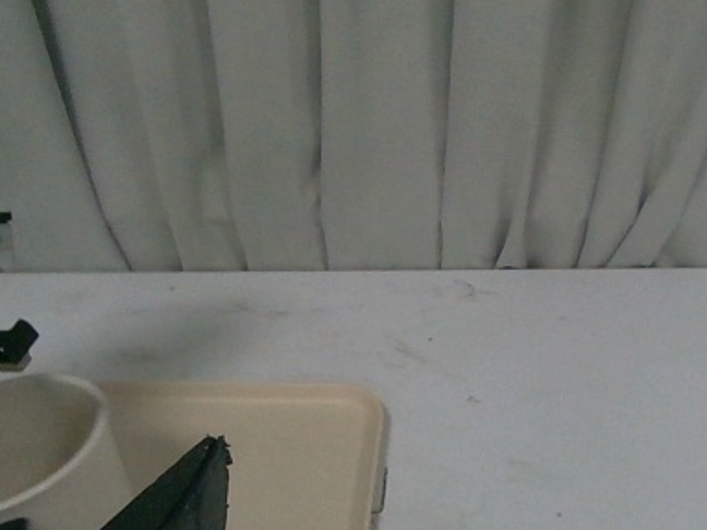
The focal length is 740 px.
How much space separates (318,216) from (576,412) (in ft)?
0.85

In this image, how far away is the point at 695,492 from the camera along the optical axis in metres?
0.41

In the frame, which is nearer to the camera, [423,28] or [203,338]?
[423,28]

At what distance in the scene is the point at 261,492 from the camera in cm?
43.8

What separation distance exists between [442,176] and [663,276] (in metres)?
0.22

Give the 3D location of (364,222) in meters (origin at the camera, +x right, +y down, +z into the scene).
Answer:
(0.010, -0.034, 0.604)

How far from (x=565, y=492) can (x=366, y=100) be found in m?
0.30

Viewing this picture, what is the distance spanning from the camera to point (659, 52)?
0.49m

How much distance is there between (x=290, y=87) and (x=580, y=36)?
20.8cm

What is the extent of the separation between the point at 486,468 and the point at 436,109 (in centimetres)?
25.7

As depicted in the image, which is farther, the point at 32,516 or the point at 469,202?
the point at 469,202

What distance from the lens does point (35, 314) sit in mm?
621

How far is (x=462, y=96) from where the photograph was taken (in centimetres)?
51.8

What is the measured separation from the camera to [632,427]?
0.46 m

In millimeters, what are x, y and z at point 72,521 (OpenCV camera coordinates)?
(-123, 113, 337)

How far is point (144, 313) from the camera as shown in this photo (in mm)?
613

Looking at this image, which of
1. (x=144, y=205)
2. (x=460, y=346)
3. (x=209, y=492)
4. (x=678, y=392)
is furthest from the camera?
(x=144, y=205)

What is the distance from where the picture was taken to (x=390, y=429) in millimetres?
477

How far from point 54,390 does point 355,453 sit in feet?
0.59

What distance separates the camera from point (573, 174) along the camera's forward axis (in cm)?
56.5

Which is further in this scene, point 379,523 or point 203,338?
point 203,338

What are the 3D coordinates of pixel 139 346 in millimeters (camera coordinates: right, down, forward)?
(-160, 62, 576)

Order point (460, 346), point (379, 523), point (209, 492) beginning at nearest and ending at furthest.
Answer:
1. point (209, 492)
2. point (379, 523)
3. point (460, 346)
